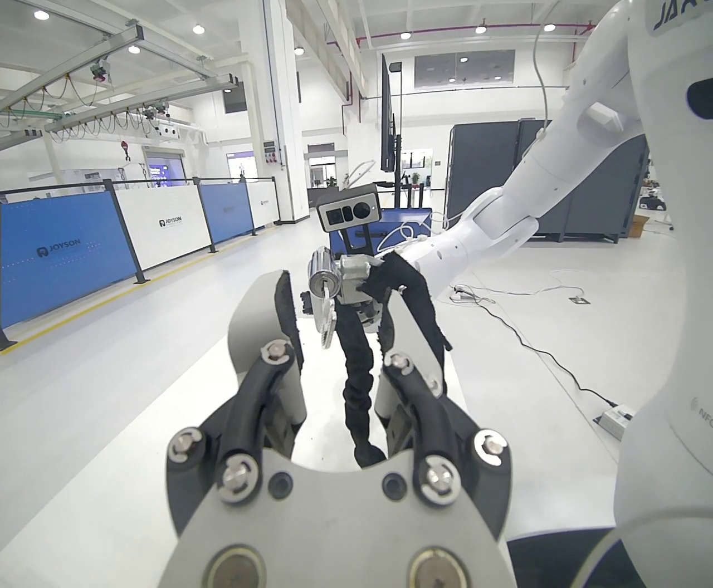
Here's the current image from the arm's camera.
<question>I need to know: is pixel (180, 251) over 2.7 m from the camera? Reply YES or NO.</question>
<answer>YES.</answer>
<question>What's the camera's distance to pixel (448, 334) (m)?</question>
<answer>1.79</answer>
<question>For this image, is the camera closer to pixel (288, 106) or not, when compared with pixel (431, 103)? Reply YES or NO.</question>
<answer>YES.</answer>
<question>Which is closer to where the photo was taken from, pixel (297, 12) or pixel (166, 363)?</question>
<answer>pixel (166, 363)</answer>
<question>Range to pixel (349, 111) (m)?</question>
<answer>6.39</answer>
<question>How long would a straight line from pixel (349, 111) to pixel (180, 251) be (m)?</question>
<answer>5.39</answer>
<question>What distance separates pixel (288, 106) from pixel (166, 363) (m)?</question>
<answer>5.02</answer>
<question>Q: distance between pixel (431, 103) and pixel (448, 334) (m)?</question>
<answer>6.17</answer>
